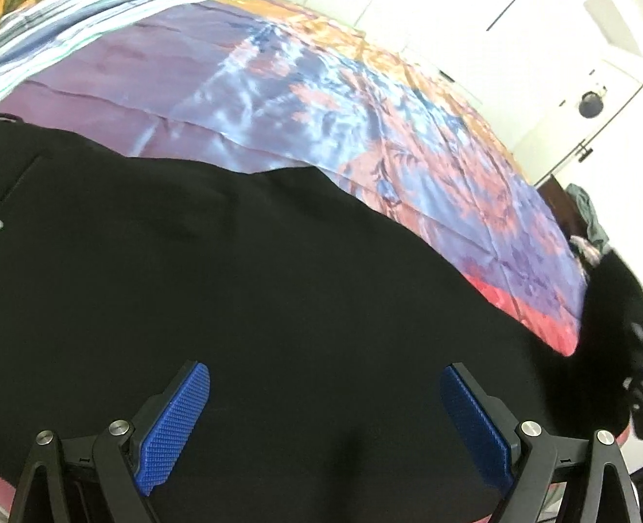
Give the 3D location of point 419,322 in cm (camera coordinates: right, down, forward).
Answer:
(6.7, 4.1, 19.6)

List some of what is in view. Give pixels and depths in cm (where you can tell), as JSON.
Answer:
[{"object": "door", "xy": [590, 100]}, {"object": "shiny floral bedspread", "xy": [308, 95], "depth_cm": 36.5}]

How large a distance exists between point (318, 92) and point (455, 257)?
29.4cm

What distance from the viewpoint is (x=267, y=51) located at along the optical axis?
41.0 centimetres

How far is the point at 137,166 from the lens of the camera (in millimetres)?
160

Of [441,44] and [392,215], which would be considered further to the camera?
[441,44]

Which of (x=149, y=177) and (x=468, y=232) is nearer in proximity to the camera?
(x=149, y=177)

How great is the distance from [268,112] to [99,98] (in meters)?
0.18

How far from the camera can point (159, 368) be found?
108 mm

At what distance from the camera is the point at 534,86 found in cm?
190.1

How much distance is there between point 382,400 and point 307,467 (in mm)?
56

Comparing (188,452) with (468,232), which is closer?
(188,452)

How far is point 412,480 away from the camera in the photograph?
12.5cm

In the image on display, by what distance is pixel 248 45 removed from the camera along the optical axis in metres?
0.39

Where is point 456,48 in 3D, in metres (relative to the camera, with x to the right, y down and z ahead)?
(0.983, -1.590, 1.644)

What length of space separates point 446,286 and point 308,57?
50.0cm

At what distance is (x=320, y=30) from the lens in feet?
2.47

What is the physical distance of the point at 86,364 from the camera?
91 millimetres
